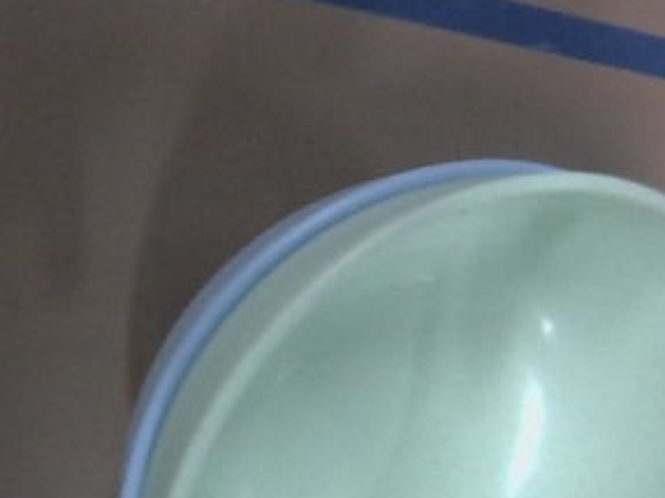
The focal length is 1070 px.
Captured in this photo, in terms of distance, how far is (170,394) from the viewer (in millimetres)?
187

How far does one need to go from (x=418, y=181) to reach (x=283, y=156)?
0.050 meters

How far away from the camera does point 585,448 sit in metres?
0.250

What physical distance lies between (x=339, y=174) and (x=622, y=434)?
8.7 centimetres

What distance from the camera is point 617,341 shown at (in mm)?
239

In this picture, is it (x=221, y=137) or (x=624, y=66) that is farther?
(x=624, y=66)

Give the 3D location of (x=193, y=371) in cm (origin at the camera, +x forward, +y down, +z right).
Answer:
(18.2, 2.1, -2.4)

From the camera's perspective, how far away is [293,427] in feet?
0.789

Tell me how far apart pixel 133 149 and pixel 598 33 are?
11.8cm

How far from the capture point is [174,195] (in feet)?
0.756

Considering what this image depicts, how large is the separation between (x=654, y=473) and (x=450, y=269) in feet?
0.211

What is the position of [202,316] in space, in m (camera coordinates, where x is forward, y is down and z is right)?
(0.184, 0.012, -0.022)

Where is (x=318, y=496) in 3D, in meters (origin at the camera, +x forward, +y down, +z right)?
(0.247, 0.057, -0.003)

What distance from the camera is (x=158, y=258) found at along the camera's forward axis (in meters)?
0.231

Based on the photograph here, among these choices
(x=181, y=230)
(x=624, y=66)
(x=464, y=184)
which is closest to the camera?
(x=464, y=184)

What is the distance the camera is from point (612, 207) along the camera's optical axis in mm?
210

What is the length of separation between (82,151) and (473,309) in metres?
0.094

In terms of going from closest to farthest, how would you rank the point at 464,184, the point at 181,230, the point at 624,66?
1. the point at 464,184
2. the point at 181,230
3. the point at 624,66

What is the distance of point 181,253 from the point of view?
233 mm

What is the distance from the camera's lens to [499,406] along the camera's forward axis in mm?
255

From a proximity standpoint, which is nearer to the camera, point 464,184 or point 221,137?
point 464,184

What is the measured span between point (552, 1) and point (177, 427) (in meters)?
0.144

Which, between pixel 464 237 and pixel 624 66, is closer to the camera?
pixel 464 237
